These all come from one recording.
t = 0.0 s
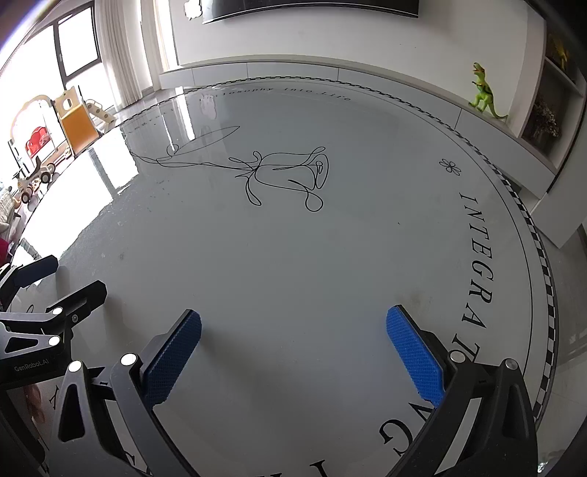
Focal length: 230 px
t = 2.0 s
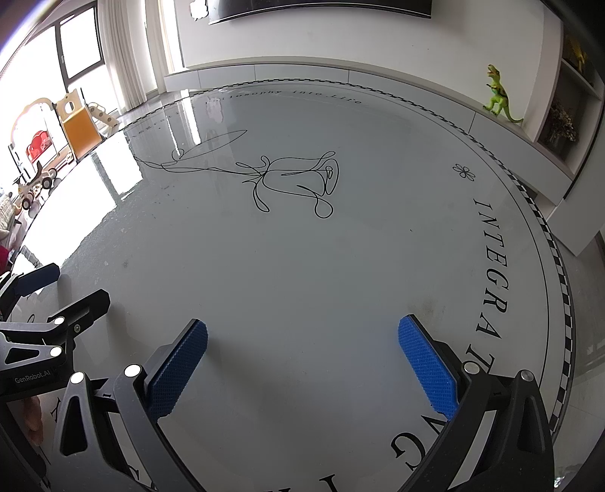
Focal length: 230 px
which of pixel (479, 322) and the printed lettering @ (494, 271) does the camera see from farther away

the printed lettering @ (494, 271)

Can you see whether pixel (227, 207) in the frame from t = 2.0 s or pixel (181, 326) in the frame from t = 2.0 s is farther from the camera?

pixel (227, 207) in the frame from t = 2.0 s

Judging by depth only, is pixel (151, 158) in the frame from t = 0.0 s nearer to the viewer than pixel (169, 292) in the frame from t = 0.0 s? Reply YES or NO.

NO

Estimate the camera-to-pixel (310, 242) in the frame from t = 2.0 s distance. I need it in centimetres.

14.7 cm

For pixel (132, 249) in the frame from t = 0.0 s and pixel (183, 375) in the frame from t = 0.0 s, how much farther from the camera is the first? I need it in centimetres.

4.7 cm

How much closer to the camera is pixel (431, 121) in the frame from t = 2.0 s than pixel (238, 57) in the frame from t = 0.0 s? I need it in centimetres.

87.4 cm

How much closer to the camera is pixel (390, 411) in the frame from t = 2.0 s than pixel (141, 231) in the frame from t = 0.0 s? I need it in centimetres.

6.4 cm

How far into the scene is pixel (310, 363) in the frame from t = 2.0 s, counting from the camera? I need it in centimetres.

10.4 cm

